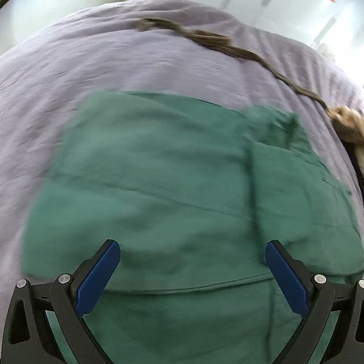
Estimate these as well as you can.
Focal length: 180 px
whether the spot at pixel (272, 123) is farther from the viewer than the green shirt at (162, 195)
yes

please estimate depth for the spot at pixel (93, 281)
It's about 7 cm away.

Give me the range from the camera to the spot at pixel (83, 115).
19 cm from the camera.

Which one is closer to the lens, the spot at pixel (274, 132) or the spot at pixel (312, 63), in this image?
That's the spot at pixel (274, 132).

Which object, the spot at pixel (315, 271) or the spot at pixel (266, 57), has more distance to the camera?
the spot at pixel (266, 57)

I'm wondering how far the green shirt at (162, 195) is from the spot at pixel (266, 57).
They're about 68 cm apart.

I'm wondering how far the spot at pixel (83, 115) is from the spot at pixel (315, 271).
Estimated: 38 cm.

